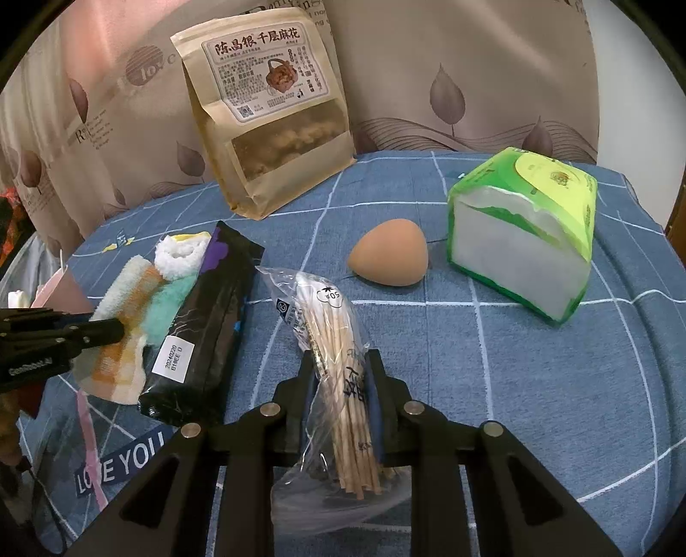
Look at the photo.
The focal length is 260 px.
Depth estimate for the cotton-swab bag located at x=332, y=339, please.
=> 0.114 m
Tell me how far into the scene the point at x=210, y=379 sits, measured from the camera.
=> 0.129 m
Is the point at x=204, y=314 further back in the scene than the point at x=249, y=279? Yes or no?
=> no
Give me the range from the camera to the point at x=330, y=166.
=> 0.304 m
